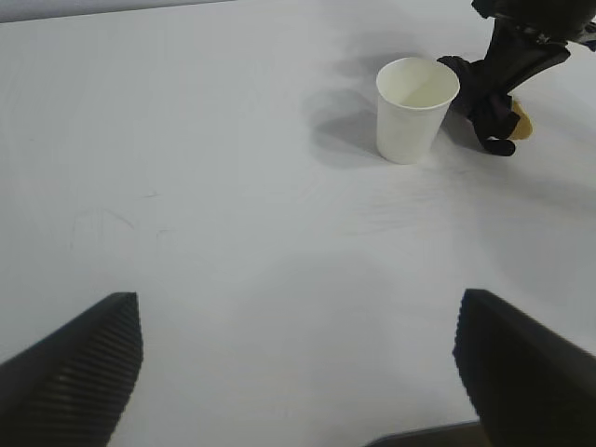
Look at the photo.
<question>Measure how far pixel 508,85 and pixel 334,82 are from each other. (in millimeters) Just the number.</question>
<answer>198</answer>
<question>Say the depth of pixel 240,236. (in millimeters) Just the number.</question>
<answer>450</answer>
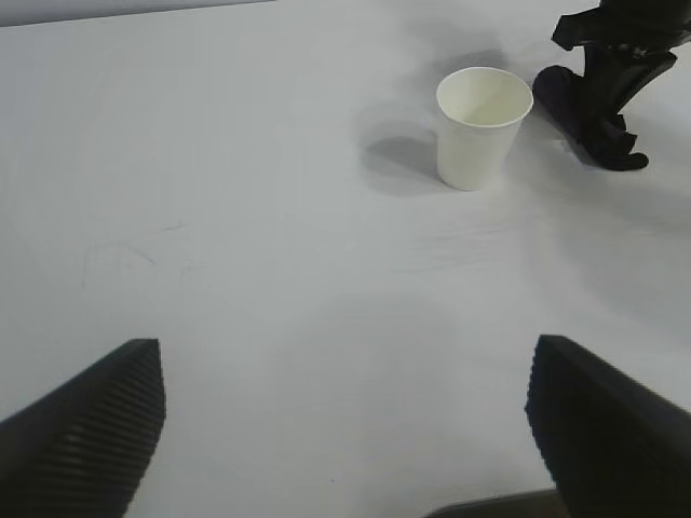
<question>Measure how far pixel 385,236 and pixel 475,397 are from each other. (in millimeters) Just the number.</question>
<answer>153</answer>
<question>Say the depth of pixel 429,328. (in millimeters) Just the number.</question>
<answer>418</answer>
